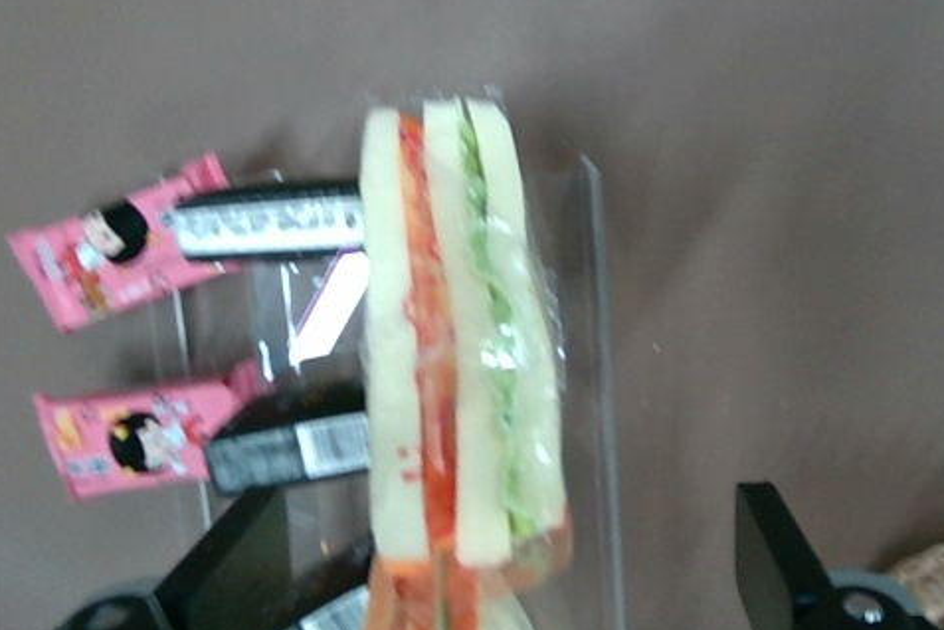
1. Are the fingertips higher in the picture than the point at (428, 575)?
Yes.
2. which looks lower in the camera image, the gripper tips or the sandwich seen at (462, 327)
In the camera image, the gripper tips appear lower than the sandwich seen at (462, 327).
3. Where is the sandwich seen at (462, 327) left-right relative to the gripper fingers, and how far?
Looks like 2.0 centimeters to the left.
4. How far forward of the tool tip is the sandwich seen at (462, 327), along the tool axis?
Something like 6.1 centimeters.
